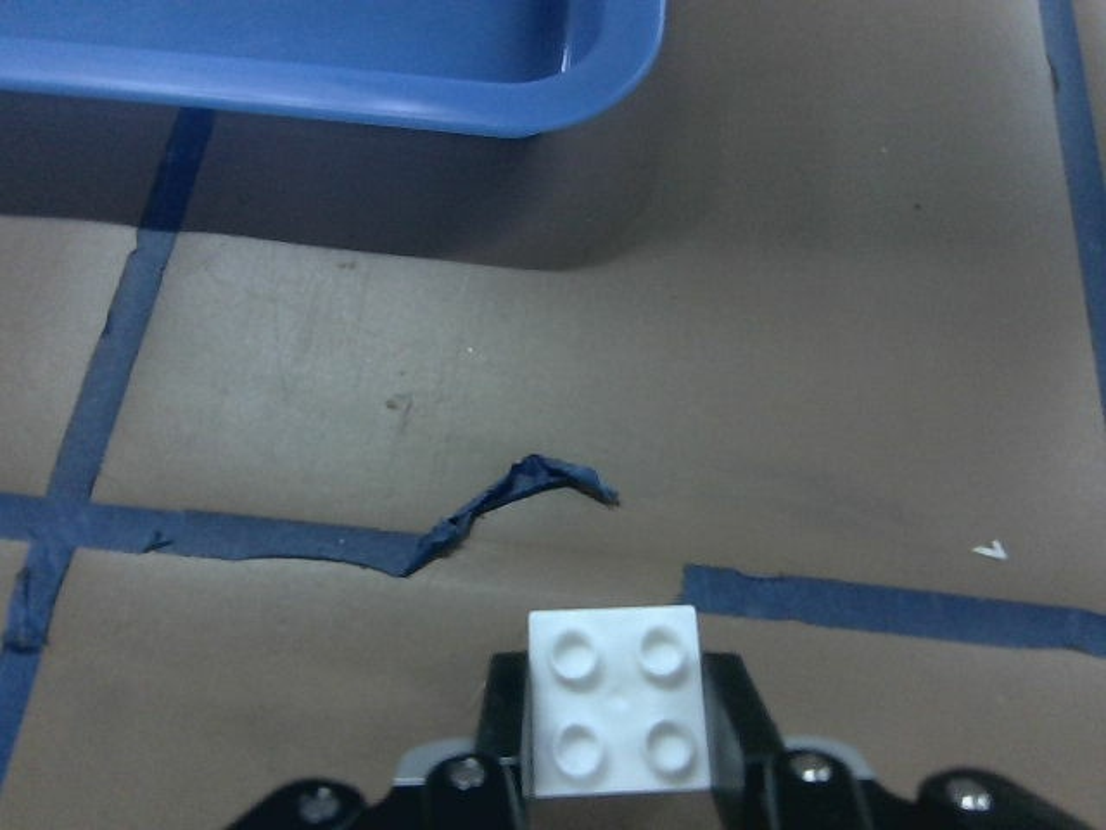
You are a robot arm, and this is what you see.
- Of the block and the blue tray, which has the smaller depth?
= block
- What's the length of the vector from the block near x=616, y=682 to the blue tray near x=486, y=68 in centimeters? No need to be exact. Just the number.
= 17
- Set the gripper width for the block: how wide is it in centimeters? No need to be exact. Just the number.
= 3
